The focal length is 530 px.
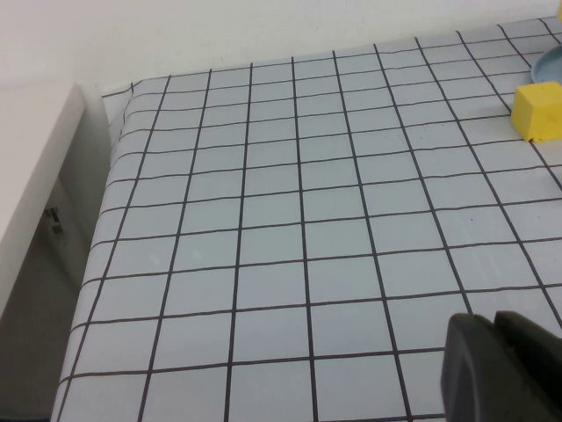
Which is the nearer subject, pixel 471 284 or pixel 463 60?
pixel 471 284

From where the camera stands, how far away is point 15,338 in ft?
1.900

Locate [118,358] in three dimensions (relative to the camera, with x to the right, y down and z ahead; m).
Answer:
(-0.098, 0.085, 0.321)

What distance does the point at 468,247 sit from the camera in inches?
14.09

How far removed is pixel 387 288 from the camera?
33.8 centimetres

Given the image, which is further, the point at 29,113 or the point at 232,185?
the point at 29,113

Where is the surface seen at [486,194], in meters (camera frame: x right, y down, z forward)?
(0.150, -0.016, 0.396)

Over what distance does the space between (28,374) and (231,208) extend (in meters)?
0.346

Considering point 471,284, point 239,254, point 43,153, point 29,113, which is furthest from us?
point 29,113

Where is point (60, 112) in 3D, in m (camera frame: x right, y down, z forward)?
(-0.230, -0.107, 0.558)

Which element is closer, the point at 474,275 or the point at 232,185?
the point at 474,275

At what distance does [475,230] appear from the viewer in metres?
0.368

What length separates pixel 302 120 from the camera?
1.667ft

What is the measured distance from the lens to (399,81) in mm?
548

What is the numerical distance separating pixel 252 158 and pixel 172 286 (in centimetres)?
15.0

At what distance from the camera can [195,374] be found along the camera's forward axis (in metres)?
0.306

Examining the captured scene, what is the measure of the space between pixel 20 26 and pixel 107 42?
0.289ft

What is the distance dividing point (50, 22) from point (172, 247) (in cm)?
33.3

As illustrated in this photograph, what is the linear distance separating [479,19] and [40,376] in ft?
2.129

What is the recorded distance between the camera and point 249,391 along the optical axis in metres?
0.294

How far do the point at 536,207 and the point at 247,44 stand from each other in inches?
14.50

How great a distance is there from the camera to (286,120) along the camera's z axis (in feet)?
1.676

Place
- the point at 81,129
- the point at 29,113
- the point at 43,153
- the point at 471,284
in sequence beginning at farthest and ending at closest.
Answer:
the point at 81,129
the point at 29,113
the point at 43,153
the point at 471,284
